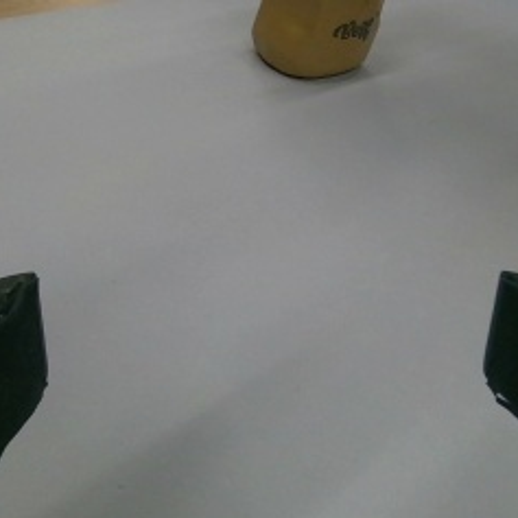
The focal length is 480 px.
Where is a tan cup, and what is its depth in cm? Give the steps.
Pixel: (315, 38)
Endpoints: (254, 39), (372, 39)
Span in pixels = 372 - 254 = 118 px
Real span ≈ 7.9 cm
Depth = focal length · real span / span in pixels = 480 · 7.9 / 118 = 32.1 cm
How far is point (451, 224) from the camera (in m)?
0.23
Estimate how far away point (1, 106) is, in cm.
26.3
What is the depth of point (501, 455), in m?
0.15
